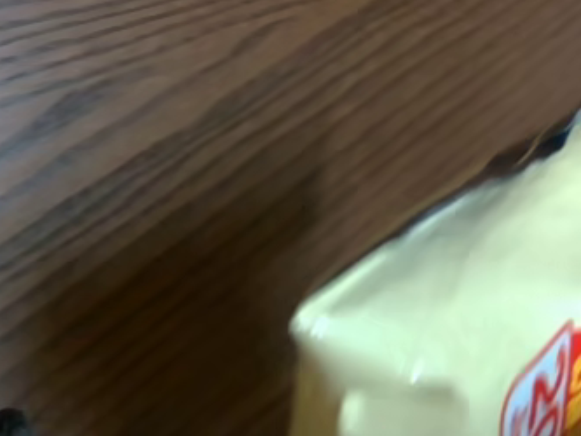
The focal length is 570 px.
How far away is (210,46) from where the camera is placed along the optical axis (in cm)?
19.8

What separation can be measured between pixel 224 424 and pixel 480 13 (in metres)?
0.241

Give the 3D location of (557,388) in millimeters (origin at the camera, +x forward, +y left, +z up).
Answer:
(95, -46, -29)

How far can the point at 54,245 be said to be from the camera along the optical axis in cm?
16.6

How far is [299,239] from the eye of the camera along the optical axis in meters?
0.224

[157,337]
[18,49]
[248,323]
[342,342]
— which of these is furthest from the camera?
[248,323]

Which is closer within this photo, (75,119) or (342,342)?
(342,342)

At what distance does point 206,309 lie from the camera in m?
0.198

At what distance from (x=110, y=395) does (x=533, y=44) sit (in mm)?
299

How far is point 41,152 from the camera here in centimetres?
16.4

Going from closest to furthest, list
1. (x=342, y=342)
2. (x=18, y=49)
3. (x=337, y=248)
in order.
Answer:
1. (x=342, y=342)
2. (x=18, y=49)
3. (x=337, y=248)

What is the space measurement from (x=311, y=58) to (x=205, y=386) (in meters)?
0.131

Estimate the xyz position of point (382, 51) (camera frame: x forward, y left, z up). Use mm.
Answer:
(252, -41, 73)

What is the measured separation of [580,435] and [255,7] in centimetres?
17.2

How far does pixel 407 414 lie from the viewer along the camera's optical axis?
8.1 centimetres

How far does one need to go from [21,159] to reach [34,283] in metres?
0.035

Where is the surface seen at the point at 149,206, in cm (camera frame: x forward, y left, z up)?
(18.5, 4.5, 0.4)

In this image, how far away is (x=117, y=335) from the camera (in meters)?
0.178

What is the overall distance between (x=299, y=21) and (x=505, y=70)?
14.9 cm

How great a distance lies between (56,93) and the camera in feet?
0.544

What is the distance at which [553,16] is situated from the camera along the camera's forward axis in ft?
1.145

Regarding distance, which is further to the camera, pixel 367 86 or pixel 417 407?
pixel 367 86

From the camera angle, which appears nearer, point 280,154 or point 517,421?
point 517,421
